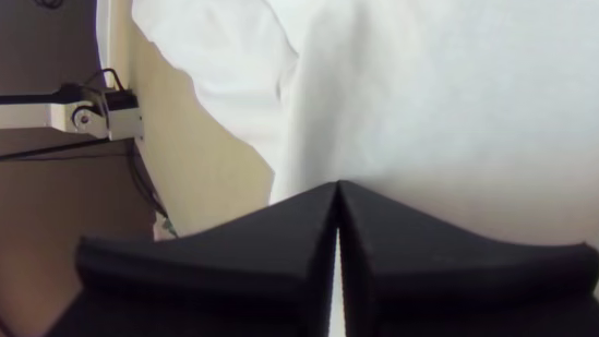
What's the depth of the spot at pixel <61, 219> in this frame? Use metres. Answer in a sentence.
It's 1.27 meters away.
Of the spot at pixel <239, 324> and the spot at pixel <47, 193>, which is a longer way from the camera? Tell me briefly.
The spot at pixel <47, 193>, by depth.
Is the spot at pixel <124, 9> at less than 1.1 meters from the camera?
yes
